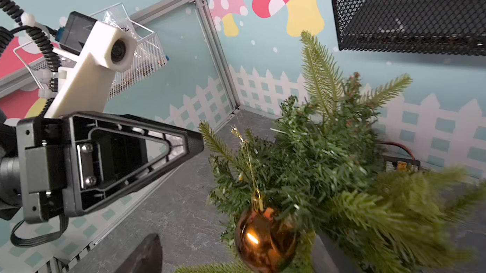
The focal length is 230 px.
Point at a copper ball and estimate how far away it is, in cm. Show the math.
Pixel: (265, 237)
Opposite edges: (243, 262), (284, 219)
Apparent span = sqrt((284 - 243)**2 + (262 - 219)**2) = 59 px
Real span ~ 4.3 cm
Depth = focal length * real span / apparent span = 230 * 4.3 / 59 = 16.8 cm
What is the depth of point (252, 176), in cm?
18.7
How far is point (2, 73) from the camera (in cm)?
49.1
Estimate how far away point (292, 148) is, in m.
0.201
